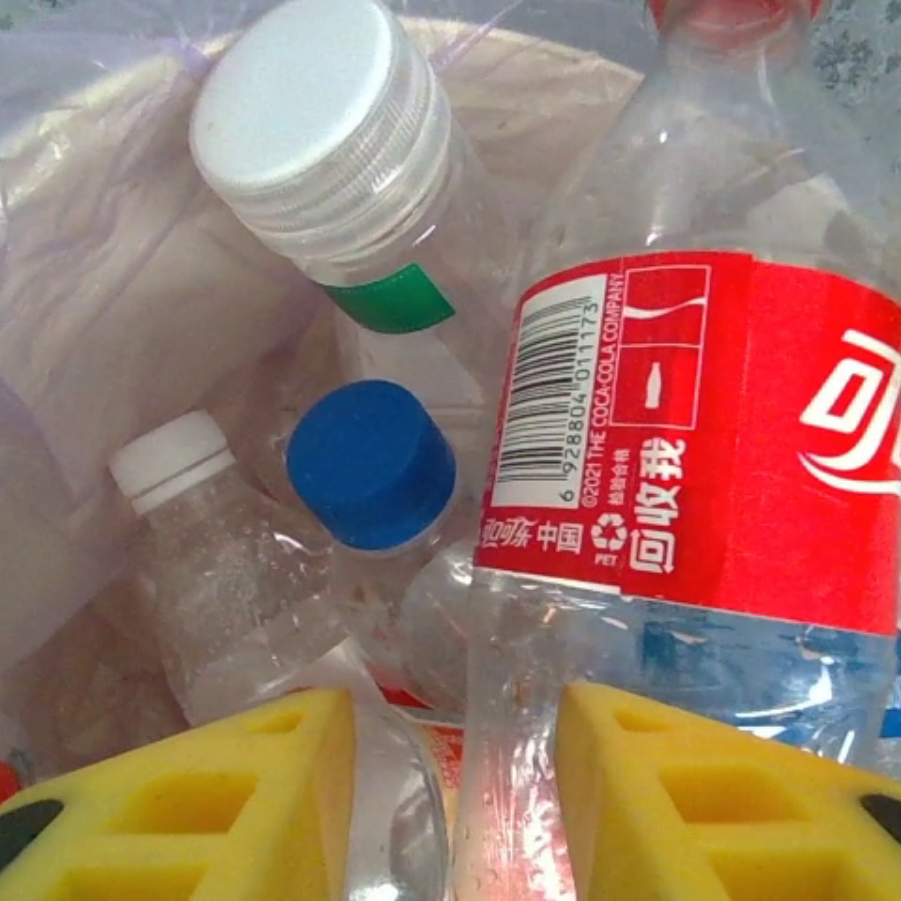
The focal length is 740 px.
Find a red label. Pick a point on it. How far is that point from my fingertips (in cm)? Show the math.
Where the fingertips would meet: pixel (455, 728), depth ≈ 9.3 cm
Red label: pixel (701, 445), depth ≈ 9.3 cm
Ahead = object depth − fingertip depth = 9.3 − 9.3 = 0.0 cm
Right of the fingertips ≈ 3.1 cm
Down from the fingertips ≈ -3.6 cm
Distance = √(ahead² + right² + down²) = √(0.0² + 3.1² + (-3.6)²) = 4.8 cm
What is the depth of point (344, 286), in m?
0.129
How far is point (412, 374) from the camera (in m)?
0.150
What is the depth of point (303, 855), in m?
0.067
